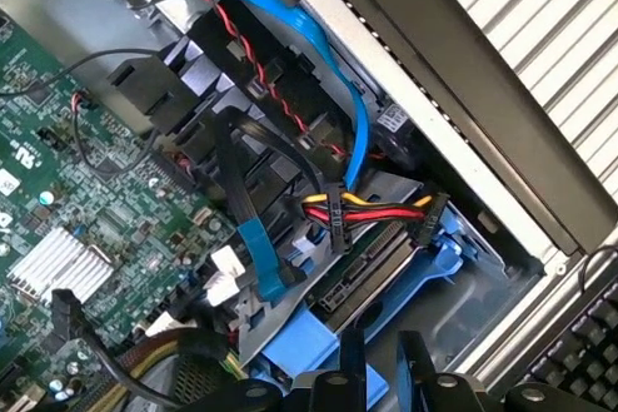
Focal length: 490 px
Operator: What does the heatsink measure across in centimetres? No need to be exact. Leave out the unit.
Robot: 4
